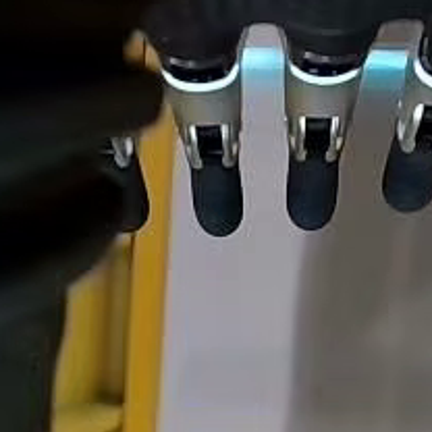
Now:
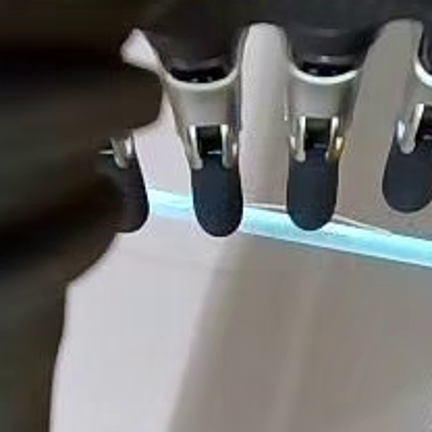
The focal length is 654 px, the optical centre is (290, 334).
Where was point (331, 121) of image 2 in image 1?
on the gripper
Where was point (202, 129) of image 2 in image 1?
on the gripper
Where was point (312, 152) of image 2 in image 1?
on the gripper
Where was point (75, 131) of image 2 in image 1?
on the gripper
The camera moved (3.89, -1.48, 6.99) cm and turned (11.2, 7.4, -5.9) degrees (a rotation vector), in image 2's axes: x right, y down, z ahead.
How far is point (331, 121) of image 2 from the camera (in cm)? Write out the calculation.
Same point in image 1: it moves with the camera, so can't triangulate
Estimated depth ≈ 15.8 cm
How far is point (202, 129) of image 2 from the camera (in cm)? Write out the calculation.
Same point in image 1: it moves with the camera, so can't triangulate
Estimated depth ≈ 15.9 cm
